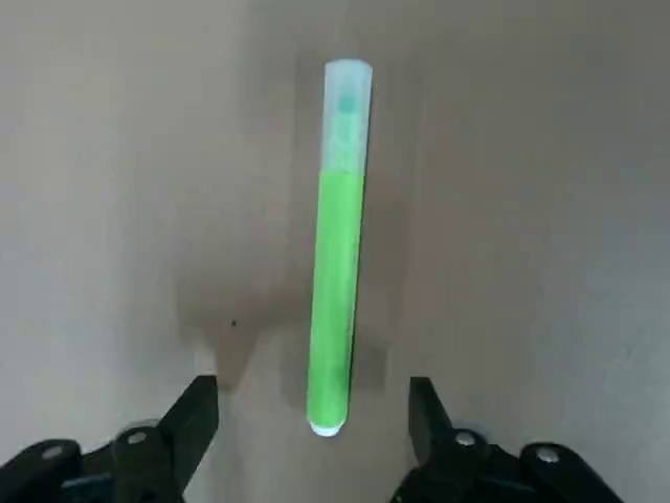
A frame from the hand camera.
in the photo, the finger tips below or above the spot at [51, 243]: below
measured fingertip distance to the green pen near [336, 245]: 2 inches
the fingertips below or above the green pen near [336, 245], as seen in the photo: below
